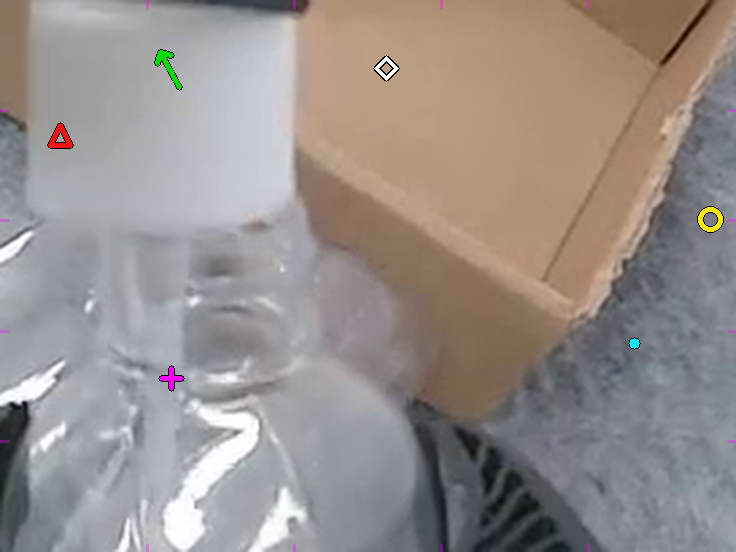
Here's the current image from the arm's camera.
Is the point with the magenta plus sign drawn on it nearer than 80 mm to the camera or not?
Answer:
nope
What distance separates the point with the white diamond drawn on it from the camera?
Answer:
383 mm
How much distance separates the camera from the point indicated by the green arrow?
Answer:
100 mm
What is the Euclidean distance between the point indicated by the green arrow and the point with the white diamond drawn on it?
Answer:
288 mm
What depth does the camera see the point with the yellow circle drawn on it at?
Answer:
397 mm
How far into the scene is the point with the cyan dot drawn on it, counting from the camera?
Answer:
360 mm
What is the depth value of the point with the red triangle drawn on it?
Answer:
104 mm
